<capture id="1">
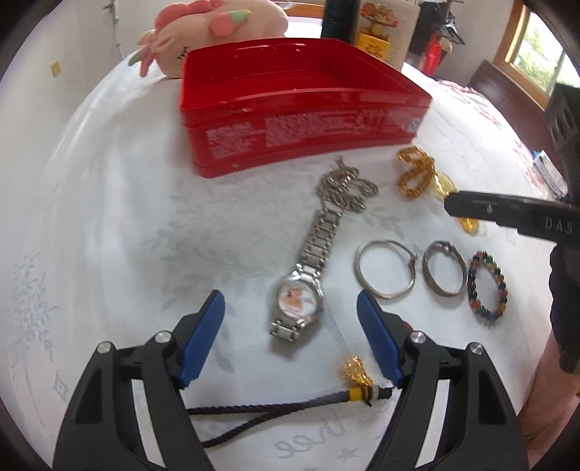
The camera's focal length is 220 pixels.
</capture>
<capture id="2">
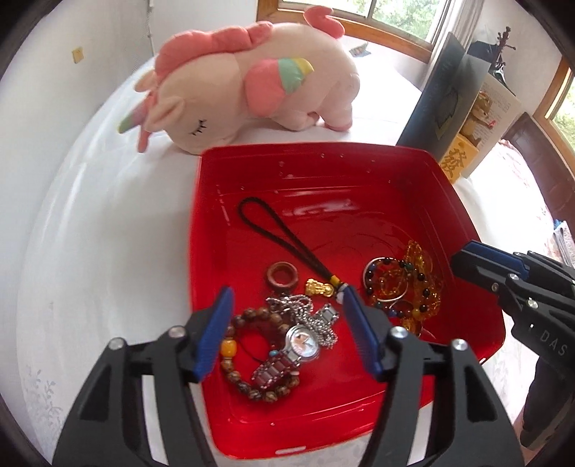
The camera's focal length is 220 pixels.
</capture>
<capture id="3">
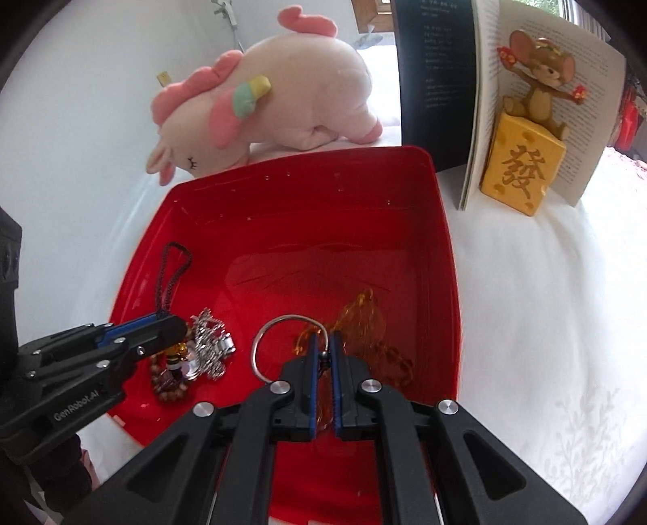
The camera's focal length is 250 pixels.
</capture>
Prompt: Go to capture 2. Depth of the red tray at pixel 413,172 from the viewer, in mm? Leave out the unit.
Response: 233

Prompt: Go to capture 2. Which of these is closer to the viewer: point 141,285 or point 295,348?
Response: point 295,348

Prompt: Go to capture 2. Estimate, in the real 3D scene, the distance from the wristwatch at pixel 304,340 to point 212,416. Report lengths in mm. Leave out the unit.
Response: 90

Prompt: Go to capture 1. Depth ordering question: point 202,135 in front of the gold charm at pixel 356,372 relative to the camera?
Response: No

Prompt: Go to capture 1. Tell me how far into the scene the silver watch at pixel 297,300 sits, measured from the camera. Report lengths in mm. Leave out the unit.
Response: 133

